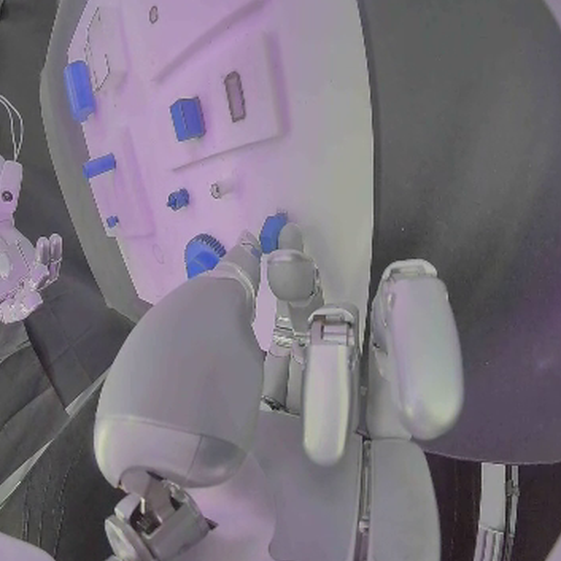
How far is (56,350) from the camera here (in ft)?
2.290

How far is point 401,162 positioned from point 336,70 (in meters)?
0.053

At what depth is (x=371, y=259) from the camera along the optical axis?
135 millimetres

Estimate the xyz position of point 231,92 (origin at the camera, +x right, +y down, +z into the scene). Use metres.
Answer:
(-0.028, -0.095, 0.114)

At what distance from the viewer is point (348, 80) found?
0.312ft

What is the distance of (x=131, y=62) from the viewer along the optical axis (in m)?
0.136

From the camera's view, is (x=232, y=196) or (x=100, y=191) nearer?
(x=232, y=196)

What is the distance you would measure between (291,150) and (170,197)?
0.377 feet

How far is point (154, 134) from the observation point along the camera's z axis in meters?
0.164

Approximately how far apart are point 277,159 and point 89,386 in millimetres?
1383

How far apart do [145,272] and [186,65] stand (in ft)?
0.839

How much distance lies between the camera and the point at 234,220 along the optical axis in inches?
6.76

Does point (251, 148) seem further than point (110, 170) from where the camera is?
No

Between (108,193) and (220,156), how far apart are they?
212 mm

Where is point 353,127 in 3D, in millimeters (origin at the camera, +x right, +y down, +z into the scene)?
(42, -67, 106)

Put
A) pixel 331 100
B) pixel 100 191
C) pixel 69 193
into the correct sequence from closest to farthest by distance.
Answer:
1. pixel 331 100
2. pixel 100 191
3. pixel 69 193

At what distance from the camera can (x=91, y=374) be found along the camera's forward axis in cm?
86.0

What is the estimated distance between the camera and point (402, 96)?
0.091 m

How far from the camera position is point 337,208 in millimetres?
131

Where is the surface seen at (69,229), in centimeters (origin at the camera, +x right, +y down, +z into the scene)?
(-101.8, -21.0, 71.3)

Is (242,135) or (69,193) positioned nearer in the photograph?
(242,135)

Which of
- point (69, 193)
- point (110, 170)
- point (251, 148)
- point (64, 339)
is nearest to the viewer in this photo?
point (251, 148)

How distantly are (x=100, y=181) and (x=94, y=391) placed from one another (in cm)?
113.0
